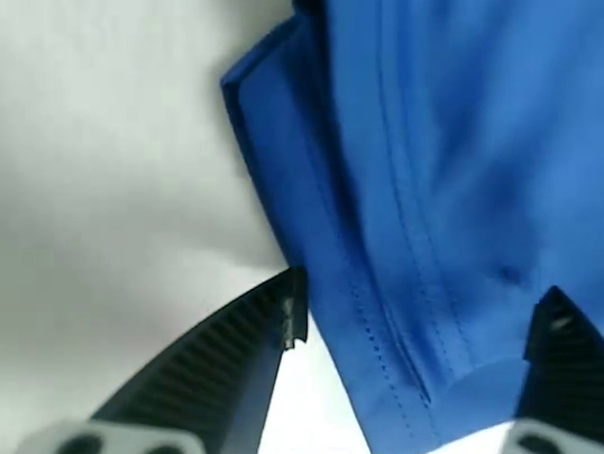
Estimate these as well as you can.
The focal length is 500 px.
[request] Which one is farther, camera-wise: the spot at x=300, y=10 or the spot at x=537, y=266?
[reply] spot at x=537, y=266
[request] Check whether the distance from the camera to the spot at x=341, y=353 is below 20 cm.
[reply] yes
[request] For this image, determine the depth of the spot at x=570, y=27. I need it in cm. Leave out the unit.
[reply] 11.5
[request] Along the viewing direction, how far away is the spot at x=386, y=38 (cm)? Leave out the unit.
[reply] 11.1
